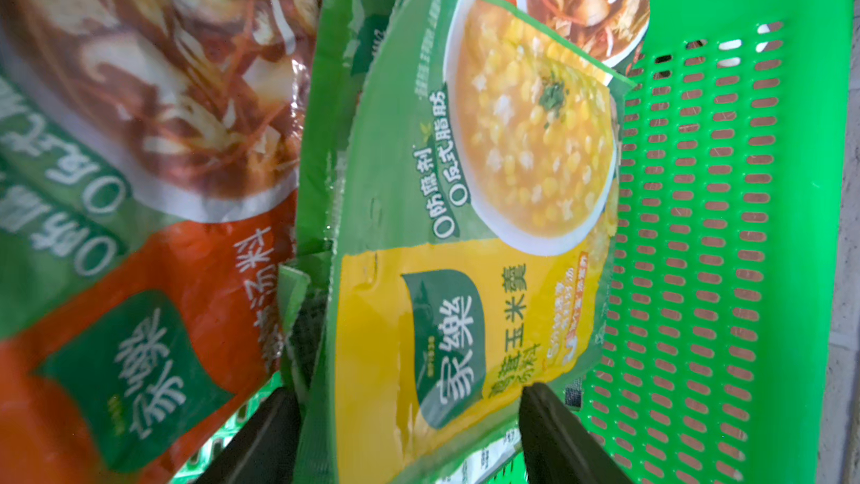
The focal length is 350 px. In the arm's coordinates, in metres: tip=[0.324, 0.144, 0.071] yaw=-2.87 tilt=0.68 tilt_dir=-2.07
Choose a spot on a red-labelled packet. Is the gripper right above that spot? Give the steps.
Red-labelled packet: pixel (8, 387)
Where the gripper would land: (418, 409)
Gap right in the picture ≈ -0.076 m
Gap up in the picture ≈ 0.023 m
Picture right, in the arm's axes = (cos(yaw), sin(yaw)) = (cos(-2.87), sin(-2.87)) = (-0.963, -0.268)
Picture up, in the arm's axes = (-sin(yaw), cos(yaw)) = (0.268, -0.963)
Move = gap right × picture right + gap up × picture up = -0.076 × (-0.963, -0.268) + 0.023 × (0.268, -0.963) = (0.079, -0.002) m
Target = tip + move = (0.324, 0.144) + (0.079, -0.002) = (0.403, 0.142) m
Length of the move = √(0.079² + (-0.002)²) = 0.079 m
Lined up (within 0.02 m)? 0.079 ≥ 0.02, so no
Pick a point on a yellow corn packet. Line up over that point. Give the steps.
Yellow corn packet: pixel (472, 202)
Where the gripper would land: (418, 409)
Gap right in the picture ≈ 0.012 m
Gap up in the picture ≈ 0.052 m
Picture right, in the arm's axes = (cos(yaw), sin(yaw)) = (cos(-2.87), sin(-2.87)) = (-0.963, -0.268)
Picture up, in the arm's axes = (-sin(yaw), cos(yaw)) = (0.268, -0.963)
Move = gap right × picture right + gap up × picture up = 0.012 × (-0.963, -0.268) + 0.052 × (0.268, -0.963) = (0.002, -0.053) m
Target = tip + move = (0.324, 0.144) + (0.002, -0.053) = (0.326, 0.091) m
Length of the move = √(0.002² + (-0.053)²) = 0.053 m
Lined up before moving (within 0.02 m)? 0.053 ≥ 0.02, so no
